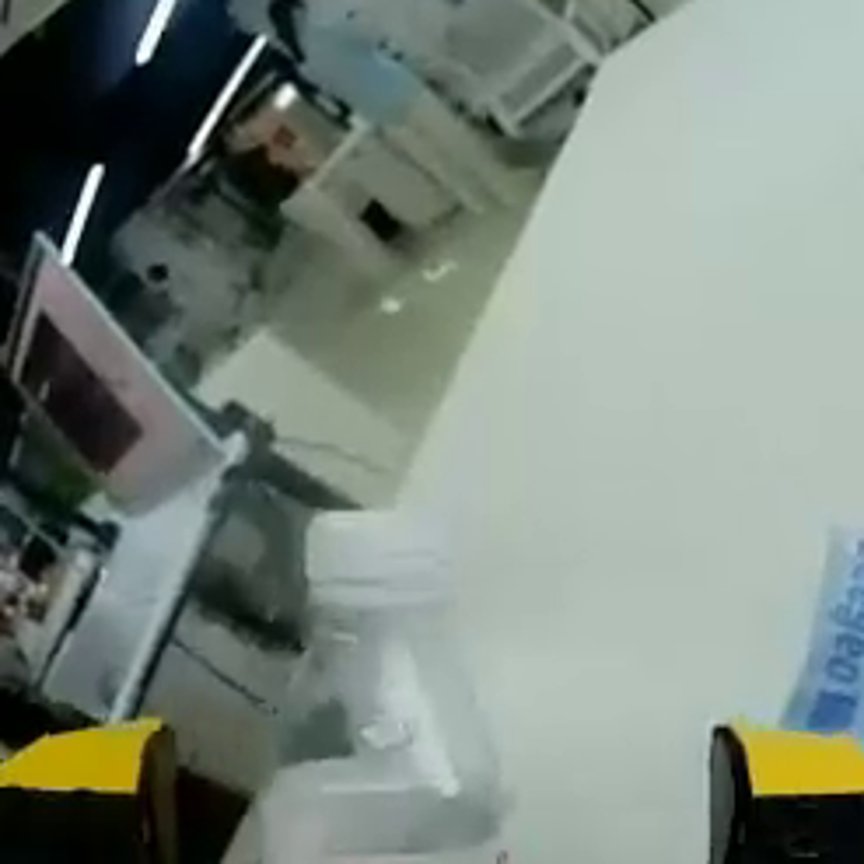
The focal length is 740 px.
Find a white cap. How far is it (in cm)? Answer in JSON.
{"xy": [372, 561], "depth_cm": 14.3}
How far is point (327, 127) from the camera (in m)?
4.47
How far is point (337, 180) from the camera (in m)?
4.50
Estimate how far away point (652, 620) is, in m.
0.34
